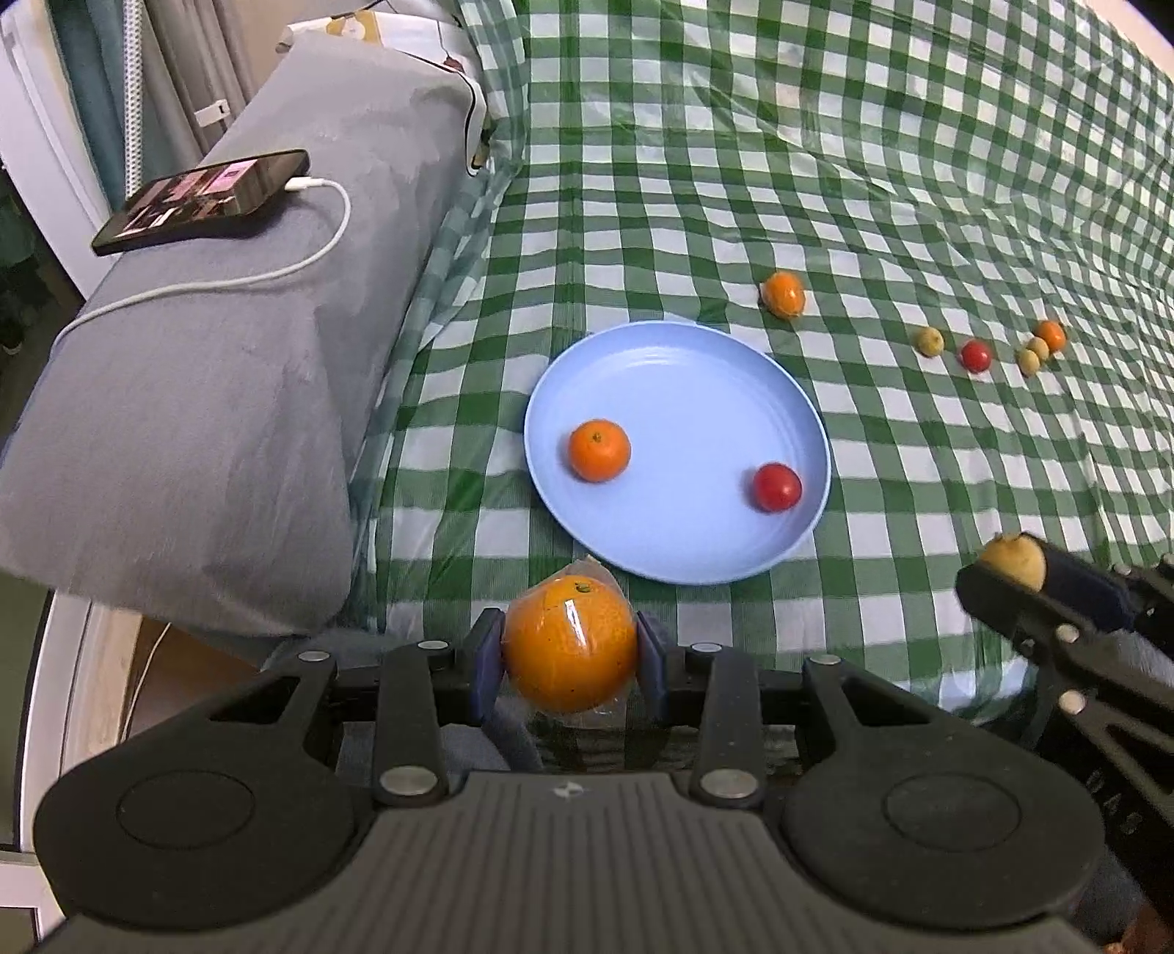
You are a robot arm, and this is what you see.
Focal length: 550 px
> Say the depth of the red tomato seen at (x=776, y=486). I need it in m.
It's about 0.32 m away.
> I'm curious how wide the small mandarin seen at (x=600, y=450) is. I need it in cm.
Looks like 4 cm.
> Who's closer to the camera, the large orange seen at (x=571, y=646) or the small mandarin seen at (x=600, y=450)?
Closer: the large orange
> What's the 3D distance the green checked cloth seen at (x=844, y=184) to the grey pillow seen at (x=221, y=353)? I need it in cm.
roughly 64 cm
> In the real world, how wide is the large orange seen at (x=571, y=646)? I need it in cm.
That'd be about 4 cm.
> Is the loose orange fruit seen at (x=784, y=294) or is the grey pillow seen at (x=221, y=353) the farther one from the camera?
The loose orange fruit is further away.
